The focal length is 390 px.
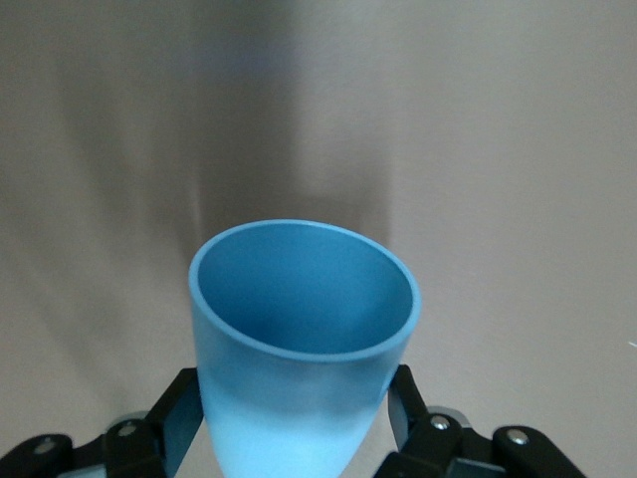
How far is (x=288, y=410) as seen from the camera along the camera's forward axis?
0.11 metres

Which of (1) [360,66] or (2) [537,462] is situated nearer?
(2) [537,462]

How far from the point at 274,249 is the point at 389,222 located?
0.200ft

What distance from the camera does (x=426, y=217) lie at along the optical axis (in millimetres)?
190

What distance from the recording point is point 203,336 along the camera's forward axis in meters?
0.12

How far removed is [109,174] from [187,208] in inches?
1.51

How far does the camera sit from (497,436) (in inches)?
4.12

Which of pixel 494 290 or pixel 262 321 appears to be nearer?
pixel 262 321

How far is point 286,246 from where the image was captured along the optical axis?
0.538 ft

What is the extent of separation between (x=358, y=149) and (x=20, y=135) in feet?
0.51

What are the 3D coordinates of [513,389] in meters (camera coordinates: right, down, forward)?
(0.107, 0.083, 0.213)

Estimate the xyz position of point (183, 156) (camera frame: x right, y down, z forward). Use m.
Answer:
(-0.064, -0.039, 0.178)

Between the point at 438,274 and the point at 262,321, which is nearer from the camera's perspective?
the point at 262,321

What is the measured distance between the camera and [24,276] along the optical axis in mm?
186

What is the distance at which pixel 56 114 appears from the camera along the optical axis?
17.2 cm

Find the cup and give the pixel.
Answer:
[299,350]

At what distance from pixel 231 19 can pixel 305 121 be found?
55 millimetres

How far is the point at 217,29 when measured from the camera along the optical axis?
169mm
